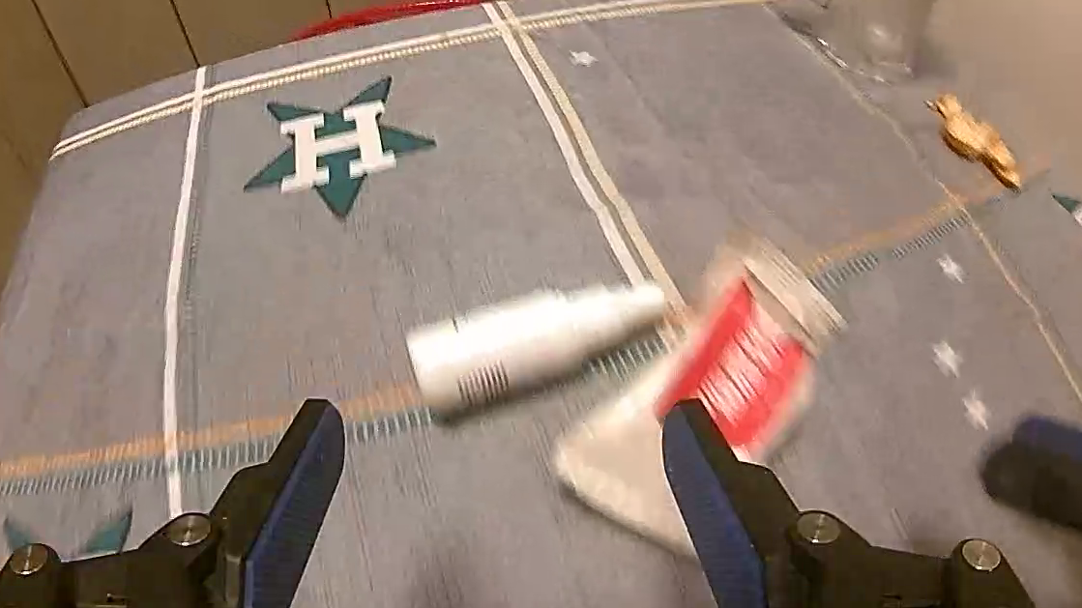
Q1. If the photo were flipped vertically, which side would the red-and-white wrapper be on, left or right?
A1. right

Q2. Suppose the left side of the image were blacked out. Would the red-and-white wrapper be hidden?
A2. no

